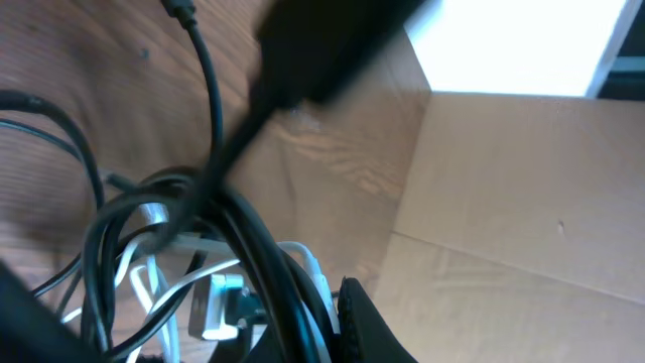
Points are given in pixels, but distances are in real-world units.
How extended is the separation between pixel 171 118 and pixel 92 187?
89 mm

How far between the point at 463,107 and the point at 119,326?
0.864 m

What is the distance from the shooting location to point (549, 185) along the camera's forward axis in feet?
2.412

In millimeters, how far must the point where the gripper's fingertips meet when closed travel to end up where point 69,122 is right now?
250

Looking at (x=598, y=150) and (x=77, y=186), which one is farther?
(x=598, y=150)

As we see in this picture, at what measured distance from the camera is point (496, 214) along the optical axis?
2.544 ft

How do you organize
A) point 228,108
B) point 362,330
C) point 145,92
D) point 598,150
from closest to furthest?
point 362,330 → point 145,92 → point 228,108 → point 598,150

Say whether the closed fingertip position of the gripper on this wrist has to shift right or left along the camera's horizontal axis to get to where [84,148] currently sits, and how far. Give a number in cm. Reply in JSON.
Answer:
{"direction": "left", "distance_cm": 18.5}

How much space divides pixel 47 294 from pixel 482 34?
778 mm

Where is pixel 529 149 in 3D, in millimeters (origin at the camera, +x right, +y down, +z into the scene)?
(485, -76, 770)

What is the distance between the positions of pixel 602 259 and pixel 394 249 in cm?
43.8

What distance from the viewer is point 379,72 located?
0.639 meters

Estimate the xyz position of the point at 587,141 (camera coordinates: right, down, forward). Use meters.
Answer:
(0.582, -0.090, 0.719)

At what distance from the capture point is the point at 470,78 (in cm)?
81.7

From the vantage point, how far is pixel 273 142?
0.428 meters

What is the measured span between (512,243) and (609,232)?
0.587 feet

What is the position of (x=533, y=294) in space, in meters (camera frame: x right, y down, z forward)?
(0.456, 0.247, 0.708)

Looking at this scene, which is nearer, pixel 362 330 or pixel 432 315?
pixel 362 330

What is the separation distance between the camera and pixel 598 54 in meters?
0.626

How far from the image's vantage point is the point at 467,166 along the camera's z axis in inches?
32.70

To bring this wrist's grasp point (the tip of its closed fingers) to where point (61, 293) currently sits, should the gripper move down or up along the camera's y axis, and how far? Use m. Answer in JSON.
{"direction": "down", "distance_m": 0.055}

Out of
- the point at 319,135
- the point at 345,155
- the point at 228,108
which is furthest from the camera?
the point at 345,155

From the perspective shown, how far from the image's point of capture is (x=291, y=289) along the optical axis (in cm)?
7.4

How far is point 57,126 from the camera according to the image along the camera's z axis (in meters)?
0.234

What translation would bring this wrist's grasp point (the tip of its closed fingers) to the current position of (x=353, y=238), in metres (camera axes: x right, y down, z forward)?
(0.060, 0.086, 0.599)

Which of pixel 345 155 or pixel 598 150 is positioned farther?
pixel 598 150

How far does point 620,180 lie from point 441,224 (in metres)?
0.372
